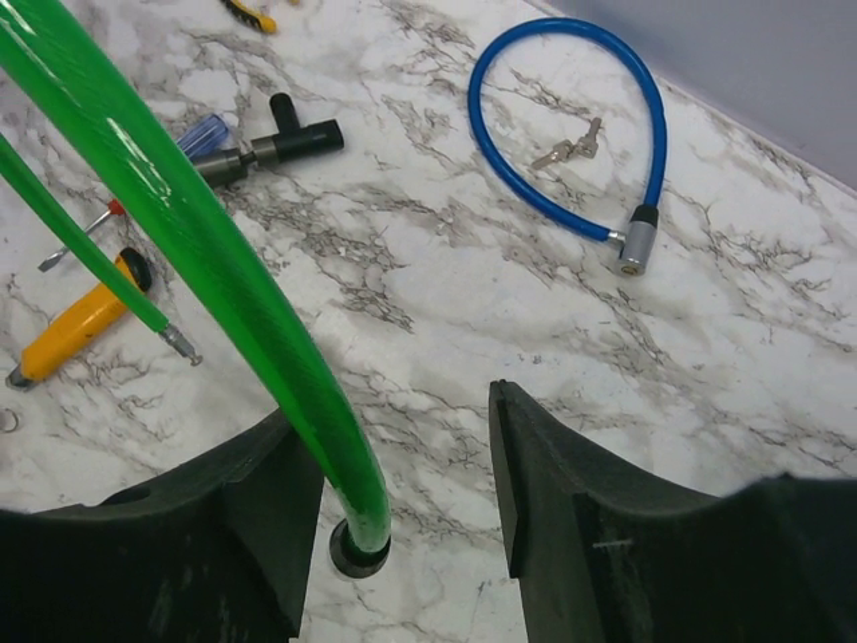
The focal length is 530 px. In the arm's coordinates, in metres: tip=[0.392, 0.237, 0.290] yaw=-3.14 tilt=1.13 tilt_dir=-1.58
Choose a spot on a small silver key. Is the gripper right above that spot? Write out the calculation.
Small silver key: at (564, 148)
Where the gripper would land: (419, 439)
Error right in the image ≈ 0.130 m
Error up in the image ≈ 0.252 m
Image right, in the arm's axes = (cos(yaw), sin(yaw)) = (cos(-3.14), sin(-3.14)) = (-1.000, -0.002)
Image up, in the arm's axes = (-sin(yaw), cos(yaw)) = (0.002, -1.000)
Move = error right × image right + error up × image up = 0.130 × (-1.000, -0.002) + 0.252 × (0.002, -1.000) = (-0.129, -0.252) m
Goal = tip + move = (0.392, 0.237) + (-0.129, -0.252) = (0.263, -0.015) m
Distance to move = √((-0.129)² + (-0.252)²) = 0.283 m
Lined up (within 0.02 m)? 0.283 ≥ 0.02, so no
